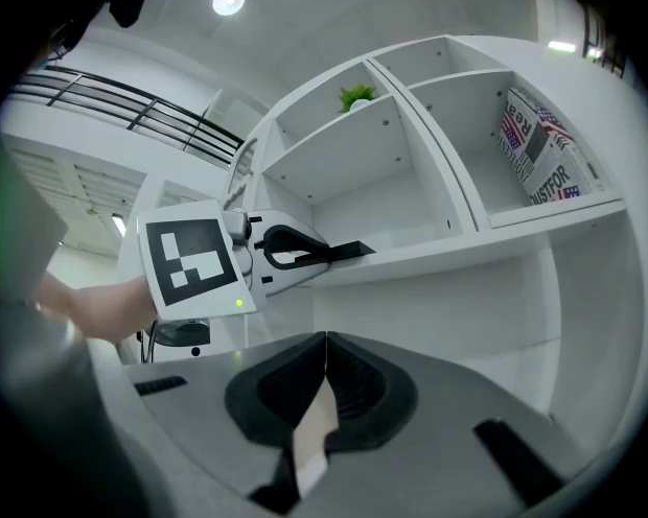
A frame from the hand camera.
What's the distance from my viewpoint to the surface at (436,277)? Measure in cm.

~35.4 cm

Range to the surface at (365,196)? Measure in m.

~0.481 m

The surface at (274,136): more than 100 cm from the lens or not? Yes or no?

No

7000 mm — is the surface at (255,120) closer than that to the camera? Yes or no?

Yes

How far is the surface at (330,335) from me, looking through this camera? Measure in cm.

~10.1 cm

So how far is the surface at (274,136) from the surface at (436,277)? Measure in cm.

~71.0 cm

